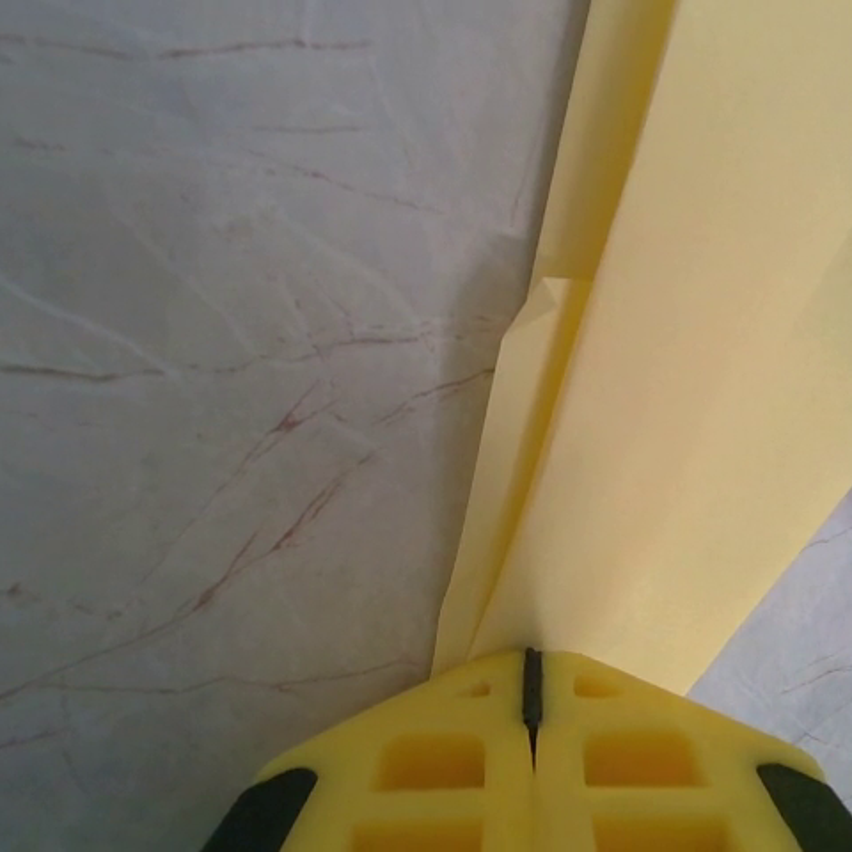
If the end effector should aim straight at the yellow paper sheet at pixel x=774, y=309, what in-plane move is needed? 0.035 m right; 0.044 m up
What depth does the camera see the yellow paper sheet at pixel x=774, y=309 at? 0.100 m
